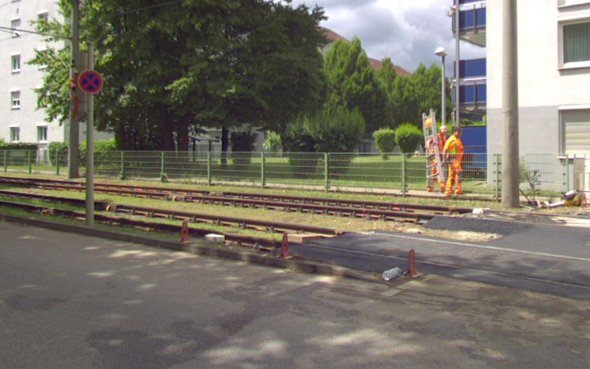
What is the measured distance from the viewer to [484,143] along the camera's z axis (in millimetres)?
20624

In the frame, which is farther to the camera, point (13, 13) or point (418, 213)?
point (13, 13)

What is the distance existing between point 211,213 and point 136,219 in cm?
162

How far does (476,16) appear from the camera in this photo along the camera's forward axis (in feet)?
67.9

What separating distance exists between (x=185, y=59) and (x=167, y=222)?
12.1m

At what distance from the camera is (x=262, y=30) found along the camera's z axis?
74.6 ft

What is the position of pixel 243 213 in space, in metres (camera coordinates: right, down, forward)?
(-1.16, 0.63, 13.14)

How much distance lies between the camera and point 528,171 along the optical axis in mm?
12989

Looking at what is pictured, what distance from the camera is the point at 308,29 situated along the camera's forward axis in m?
24.5

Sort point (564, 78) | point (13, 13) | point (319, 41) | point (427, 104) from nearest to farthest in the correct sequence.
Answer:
point (564, 78) < point (319, 41) < point (13, 13) < point (427, 104)

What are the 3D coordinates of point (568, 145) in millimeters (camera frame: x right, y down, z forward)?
(8623, -1195, 17916)

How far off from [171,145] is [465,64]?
1338 cm

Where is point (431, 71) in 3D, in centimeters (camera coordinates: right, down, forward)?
(1854, -1492, 7671)

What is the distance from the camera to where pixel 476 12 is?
2075cm

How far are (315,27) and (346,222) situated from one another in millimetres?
15400

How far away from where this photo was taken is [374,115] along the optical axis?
198 ft

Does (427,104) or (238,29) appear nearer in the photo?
(238,29)

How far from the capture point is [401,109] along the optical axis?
222 feet

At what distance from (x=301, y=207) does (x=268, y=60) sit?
43.5ft

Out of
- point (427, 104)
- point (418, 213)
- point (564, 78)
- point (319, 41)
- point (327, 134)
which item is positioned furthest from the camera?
point (427, 104)

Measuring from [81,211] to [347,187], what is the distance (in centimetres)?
860

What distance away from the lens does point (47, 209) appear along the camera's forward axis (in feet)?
43.3

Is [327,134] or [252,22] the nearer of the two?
[327,134]
